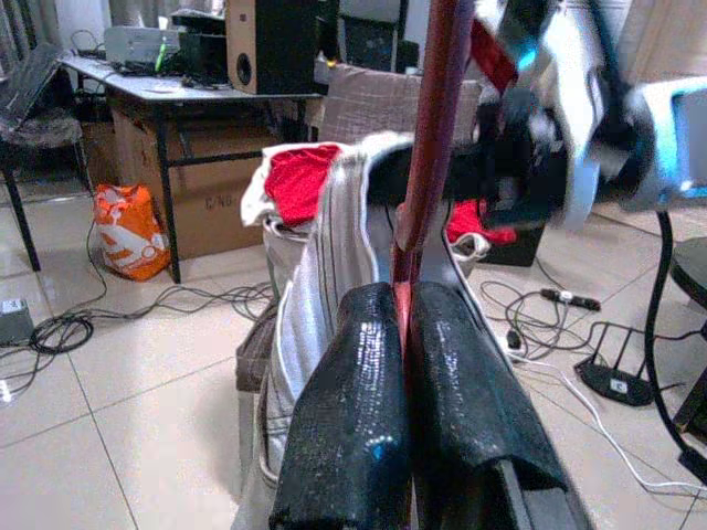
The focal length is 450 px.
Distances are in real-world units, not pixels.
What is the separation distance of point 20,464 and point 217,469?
0.428 metres

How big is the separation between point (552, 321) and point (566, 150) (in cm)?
173.0

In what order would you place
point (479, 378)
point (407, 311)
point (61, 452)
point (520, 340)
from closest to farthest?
point (479, 378) < point (407, 311) < point (61, 452) < point (520, 340)

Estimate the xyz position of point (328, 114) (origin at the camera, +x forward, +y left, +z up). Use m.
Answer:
(1.072, 0.068, 0.357)

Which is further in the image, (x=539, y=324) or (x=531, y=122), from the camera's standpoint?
(x=539, y=324)

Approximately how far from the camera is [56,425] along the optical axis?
1.083 meters

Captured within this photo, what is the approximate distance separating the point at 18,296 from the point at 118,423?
71.7 cm

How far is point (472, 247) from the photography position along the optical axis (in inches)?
30.43

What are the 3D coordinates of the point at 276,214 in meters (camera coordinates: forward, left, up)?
(0.725, 0.130, 0.078)

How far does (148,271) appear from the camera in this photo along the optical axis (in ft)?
5.424

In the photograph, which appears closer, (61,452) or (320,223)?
(320,223)

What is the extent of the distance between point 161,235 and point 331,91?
3.125 feet

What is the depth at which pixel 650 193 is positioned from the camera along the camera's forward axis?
0.214 m

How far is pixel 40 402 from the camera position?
113.2 centimetres

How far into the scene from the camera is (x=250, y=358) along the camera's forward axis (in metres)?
0.826

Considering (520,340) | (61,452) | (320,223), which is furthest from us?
(520,340)

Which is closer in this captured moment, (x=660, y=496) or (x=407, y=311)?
(x=407, y=311)

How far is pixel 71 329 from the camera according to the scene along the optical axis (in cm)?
137.4

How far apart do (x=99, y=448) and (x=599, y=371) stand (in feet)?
4.927

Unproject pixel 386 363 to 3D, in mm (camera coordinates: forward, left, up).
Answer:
(66, -4, -15)

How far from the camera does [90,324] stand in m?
1.406

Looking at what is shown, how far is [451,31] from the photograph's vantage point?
6.2 centimetres

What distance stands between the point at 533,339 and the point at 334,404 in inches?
68.49
